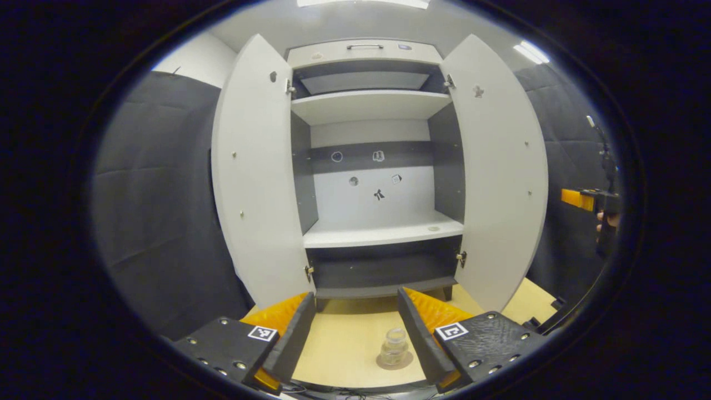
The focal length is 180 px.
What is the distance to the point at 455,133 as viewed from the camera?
18.00 inches

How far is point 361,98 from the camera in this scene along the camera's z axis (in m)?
0.45

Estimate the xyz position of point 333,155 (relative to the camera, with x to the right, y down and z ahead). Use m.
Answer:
(-0.091, -0.226, 0.713)

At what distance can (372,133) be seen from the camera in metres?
0.69

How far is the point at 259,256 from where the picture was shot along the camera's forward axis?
0.27 meters

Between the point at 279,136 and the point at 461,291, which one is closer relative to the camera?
the point at 279,136

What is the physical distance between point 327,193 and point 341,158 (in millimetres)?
178

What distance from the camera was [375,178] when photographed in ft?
2.39

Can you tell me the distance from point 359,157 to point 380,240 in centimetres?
41.2

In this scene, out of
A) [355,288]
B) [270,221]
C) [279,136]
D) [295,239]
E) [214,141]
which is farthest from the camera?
[355,288]

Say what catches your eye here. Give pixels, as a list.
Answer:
- bottle [394, 348]

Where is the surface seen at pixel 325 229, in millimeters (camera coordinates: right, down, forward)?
(-103, 104, 618)

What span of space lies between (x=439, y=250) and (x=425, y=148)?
1.640 feet

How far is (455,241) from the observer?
1.725 feet

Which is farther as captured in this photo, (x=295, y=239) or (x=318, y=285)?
(x=318, y=285)

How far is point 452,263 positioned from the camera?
533 millimetres

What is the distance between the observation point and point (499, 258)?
0.29 m

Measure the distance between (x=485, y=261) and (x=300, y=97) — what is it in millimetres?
834
